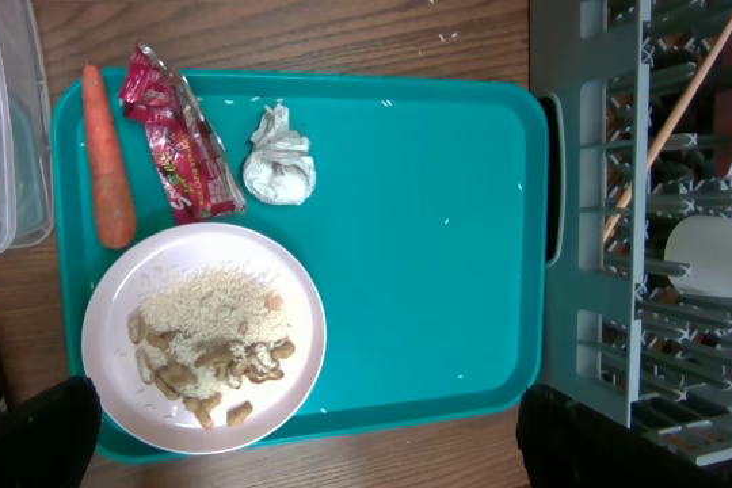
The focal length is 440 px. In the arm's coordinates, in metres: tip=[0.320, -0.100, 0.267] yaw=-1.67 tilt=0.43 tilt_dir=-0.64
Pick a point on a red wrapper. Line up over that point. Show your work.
Red wrapper: pixel (160, 103)
Where the gripper would land: (231, 258)
Gap right in the picture: about -0.050 m
Gap up in the picture: about 0.111 m
Picture right, in the arm's axes = (cos(yaw), sin(yaw)) = (cos(-1.67), sin(-1.67)) = (-0.099, -0.995)
Picture up, in the arm's axes = (-sin(yaw), cos(yaw)) = (0.995, -0.099)
Move = gap right * picture right + gap up * picture up = -0.050 * (-0.099, -0.995) + 0.111 * (0.995, -0.099) = (0.115, 0.039) m
Goal = tip + move = (0.320, -0.100) + (0.115, 0.039) = (0.435, -0.061) m
Length of the move = sqrt(0.115^2 + 0.039^2) = 0.121 m
Lined up before the move (within 0.02 m)? 0.121 >= 0.02, so no
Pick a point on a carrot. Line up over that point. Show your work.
Carrot: pixel (111, 190)
Where the gripper would land: (231, 258)
Gap right in the picture: about -0.085 m
Gap up in the picture: about 0.052 m
Picture right, in the arm's axes = (cos(yaw), sin(yaw)) = (cos(-1.67), sin(-1.67)) = (-0.099, -0.995)
Picture up, in the arm's axes = (-sin(yaw), cos(yaw)) = (0.995, -0.099)
Move = gap right * picture right + gap up * picture up = -0.085 * (-0.099, -0.995) + 0.052 * (0.995, -0.099) = (0.060, 0.079) m
Goal = tip + move = (0.320, -0.100) + (0.060, 0.079) = (0.380, -0.021) m
Length of the move = sqrt(0.060^2 + 0.079^2) = 0.099 m
Lined up before the move (within 0.02 m)? 0.099 >= 0.02, so no
